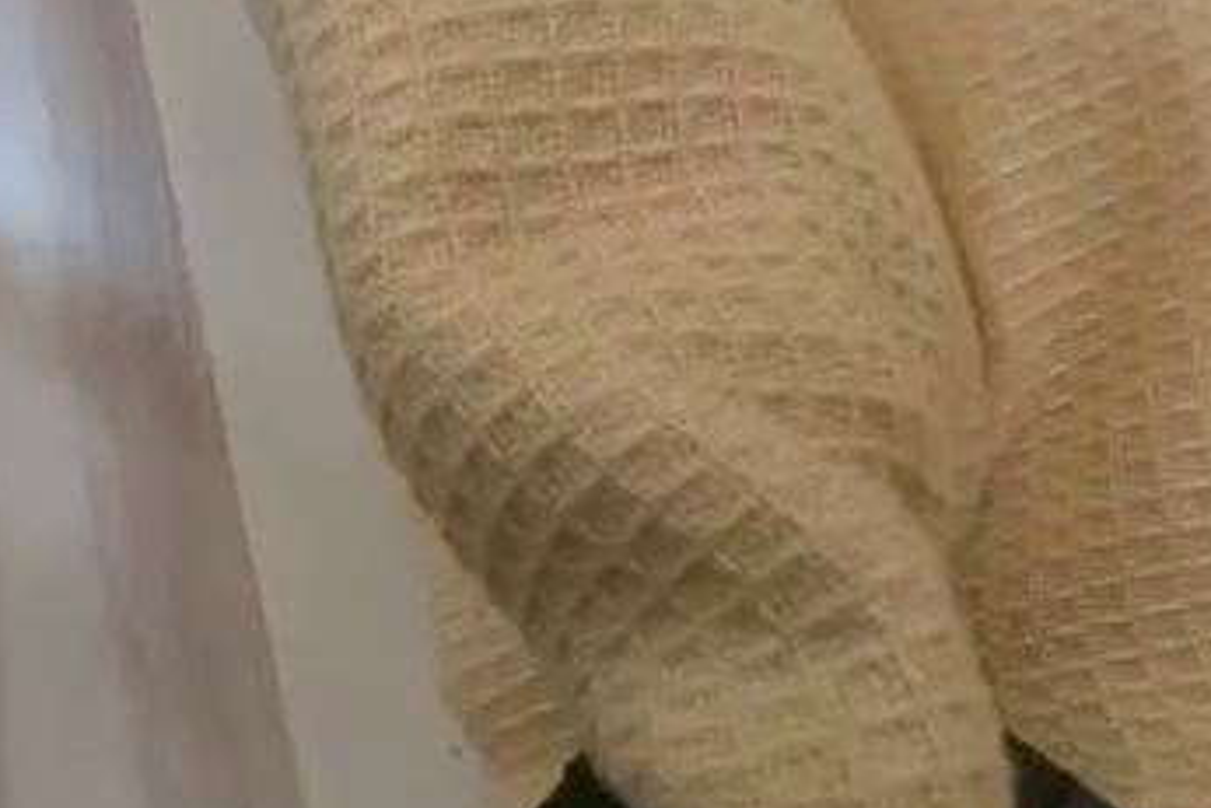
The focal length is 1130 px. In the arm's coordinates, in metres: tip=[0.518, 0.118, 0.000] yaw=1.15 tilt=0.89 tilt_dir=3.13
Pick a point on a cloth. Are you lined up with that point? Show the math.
Cloth: pixel (1062, 260)
Spot straight below the gripper: (799, 675)
Gap right in the picture ≈ 0.030 m
Gap up in the picture ≈ 0.040 m
Picture right, in the arm's axes = (cos(yaw), sin(yaw)) = (cos(1.15), sin(1.15)) = (0.408, 0.913)
Picture up, in the arm's axes = (-sin(yaw), cos(yaw)) = (-0.913, 0.408)
Move = gap right × picture right + gap up × picture up = 0.030 × (0.408, 0.913) + 0.040 × (-0.913, 0.408) = (-0.024, 0.044) m
Target = tip + move = (0.518, 0.118) + (-0.024, 0.044) = (0.494, 0.162) m
Length of the move = √((-0.024)² + 0.044²) = 0.050 m
Lined up (within 0.02 m)? 0.050 ≥ 0.02, so no
